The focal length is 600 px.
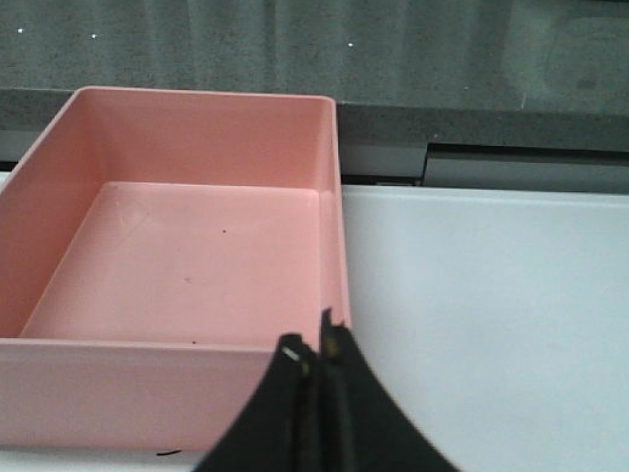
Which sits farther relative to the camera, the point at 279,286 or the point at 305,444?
the point at 279,286

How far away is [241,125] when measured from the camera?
1.862 ft

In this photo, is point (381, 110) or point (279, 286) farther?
point (381, 110)

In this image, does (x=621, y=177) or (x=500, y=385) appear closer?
(x=500, y=385)

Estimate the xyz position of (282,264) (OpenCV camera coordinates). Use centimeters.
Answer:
(-2.7, 2.5, 51.7)

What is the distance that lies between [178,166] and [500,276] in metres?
0.32

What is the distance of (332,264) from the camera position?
0.41 m

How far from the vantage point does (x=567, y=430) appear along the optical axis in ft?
1.32

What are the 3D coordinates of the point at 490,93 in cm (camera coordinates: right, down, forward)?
(18.0, -14.6, 61.3)

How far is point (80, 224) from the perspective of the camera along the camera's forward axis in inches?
21.42

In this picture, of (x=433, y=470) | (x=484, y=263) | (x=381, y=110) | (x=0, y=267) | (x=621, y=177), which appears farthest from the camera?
(x=621, y=177)

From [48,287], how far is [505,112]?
0.44 meters

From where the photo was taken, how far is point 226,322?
0.46m

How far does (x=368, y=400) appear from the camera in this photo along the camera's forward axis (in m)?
0.09

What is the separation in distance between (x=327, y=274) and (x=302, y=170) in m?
0.19

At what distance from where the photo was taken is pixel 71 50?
0.65 meters

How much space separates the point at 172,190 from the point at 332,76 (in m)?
0.21

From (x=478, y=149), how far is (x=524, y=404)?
29.5 centimetres

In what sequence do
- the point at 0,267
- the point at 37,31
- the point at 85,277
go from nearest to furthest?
the point at 0,267 → the point at 85,277 → the point at 37,31

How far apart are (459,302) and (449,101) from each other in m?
0.21

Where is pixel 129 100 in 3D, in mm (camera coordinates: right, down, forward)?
(-172, -126, 552)

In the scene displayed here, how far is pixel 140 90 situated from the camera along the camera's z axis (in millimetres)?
547

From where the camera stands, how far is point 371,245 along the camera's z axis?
54.9cm
